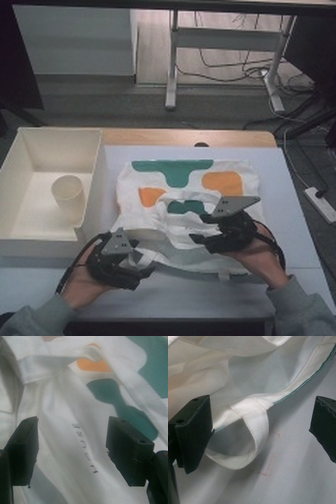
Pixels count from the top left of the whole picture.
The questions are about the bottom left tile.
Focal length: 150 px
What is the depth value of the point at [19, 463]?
Approximately 6.7 cm.

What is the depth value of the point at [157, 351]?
Approximately 25.4 cm.

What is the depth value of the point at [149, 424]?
Approximately 19.8 cm.

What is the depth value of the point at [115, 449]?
Approximately 9.2 cm.

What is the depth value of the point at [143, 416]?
Approximately 20.2 cm.

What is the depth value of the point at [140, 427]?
Approximately 19.5 cm.

